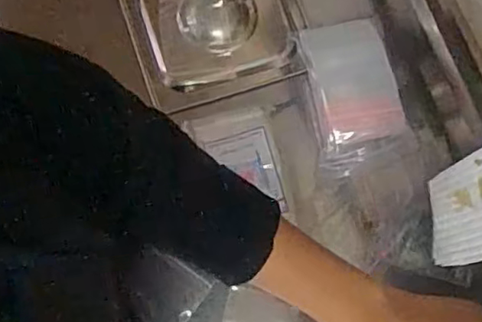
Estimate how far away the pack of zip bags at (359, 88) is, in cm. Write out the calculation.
Edge pixels: (315, 27), (346, 176)
Actual size ≈ 14.3 cm
Size in pixels = √((346 - 315)² + (176 - 27)²) = 152 px
Focal length ≈ 600 px
Depth = focal length · actual size / size in pixels = 600 · 14.3 / 152 = 56.4 cm
